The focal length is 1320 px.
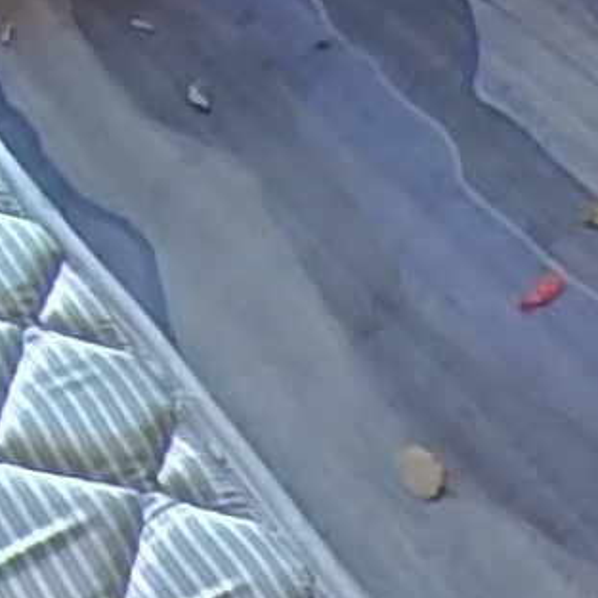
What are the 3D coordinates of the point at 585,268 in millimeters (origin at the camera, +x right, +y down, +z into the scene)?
(348, -37, 1600)

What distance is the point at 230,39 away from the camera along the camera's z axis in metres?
1.88

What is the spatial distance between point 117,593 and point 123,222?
1.00 metres

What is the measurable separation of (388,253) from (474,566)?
0.44 metres

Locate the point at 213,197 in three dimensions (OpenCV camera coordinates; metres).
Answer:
(-0.108, -0.127, 1.656)

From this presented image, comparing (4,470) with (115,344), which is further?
(115,344)

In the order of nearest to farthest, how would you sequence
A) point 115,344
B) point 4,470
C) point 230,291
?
point 4,470, point 115,344, point 230,291

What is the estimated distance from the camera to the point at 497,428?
1.43 m

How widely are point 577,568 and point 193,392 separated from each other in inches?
25.86

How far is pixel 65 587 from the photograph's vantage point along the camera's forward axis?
0.69m

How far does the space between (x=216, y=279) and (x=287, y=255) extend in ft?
0.31

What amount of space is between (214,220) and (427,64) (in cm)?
42.1

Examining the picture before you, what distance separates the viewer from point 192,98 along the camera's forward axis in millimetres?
1765

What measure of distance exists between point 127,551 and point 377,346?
2.676 ft

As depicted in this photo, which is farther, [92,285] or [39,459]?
[92,285]

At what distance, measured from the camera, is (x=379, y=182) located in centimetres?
167.7

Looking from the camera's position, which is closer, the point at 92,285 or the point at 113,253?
the point at 92,285

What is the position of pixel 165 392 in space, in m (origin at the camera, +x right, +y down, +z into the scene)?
(-0.081, 0.057, 0.794)

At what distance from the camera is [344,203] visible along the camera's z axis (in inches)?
64.78

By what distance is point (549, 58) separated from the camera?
1.88 meters

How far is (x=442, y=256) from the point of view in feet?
5.28

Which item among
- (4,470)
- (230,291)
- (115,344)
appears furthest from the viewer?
(230,291)

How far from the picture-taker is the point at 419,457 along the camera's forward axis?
1.40 meters
